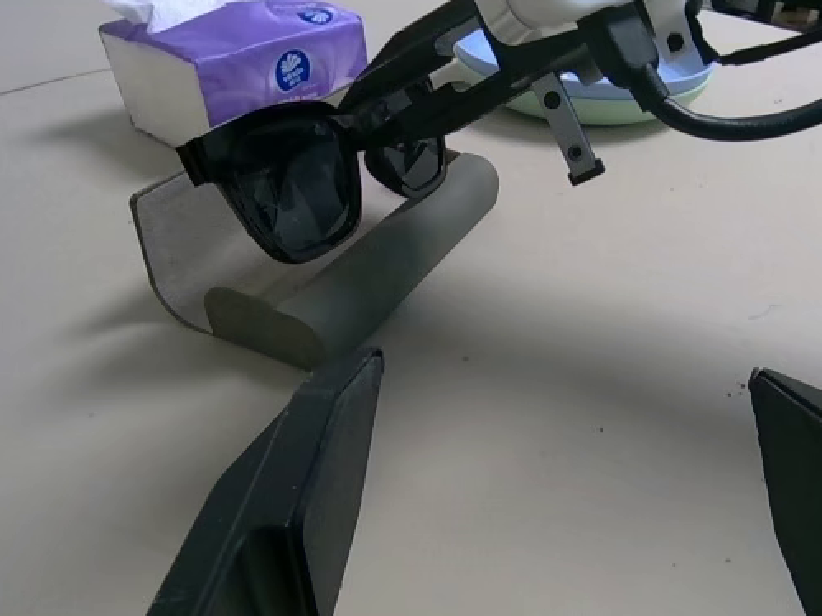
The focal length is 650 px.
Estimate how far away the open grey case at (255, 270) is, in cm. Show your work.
True span ~ 13.3 cm
Endpoints: (148, 279), (447, 254)
Span in the image = sqrt((447 - 148)**2 + (279 - 254)**2) = 300 px
Depth = focal length * true span / span in the image = 650 * 13.3 / 300 = 28.8 cm
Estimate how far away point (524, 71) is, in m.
0.23
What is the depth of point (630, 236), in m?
0.35
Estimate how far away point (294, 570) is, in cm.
8.0
